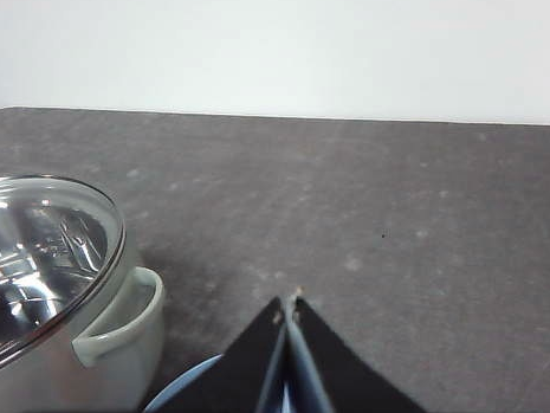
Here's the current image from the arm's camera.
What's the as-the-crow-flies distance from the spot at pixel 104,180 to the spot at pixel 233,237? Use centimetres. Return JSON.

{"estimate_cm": 24.2}

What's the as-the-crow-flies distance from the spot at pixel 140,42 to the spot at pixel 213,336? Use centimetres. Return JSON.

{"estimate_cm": 55.4}

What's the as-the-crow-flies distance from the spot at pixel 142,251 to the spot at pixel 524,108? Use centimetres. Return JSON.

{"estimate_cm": 52.9}

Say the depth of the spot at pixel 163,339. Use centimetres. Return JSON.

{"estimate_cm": 43.4}

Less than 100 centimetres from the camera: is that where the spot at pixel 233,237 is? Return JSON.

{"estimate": true}

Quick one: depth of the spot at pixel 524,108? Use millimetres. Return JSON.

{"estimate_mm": 713}

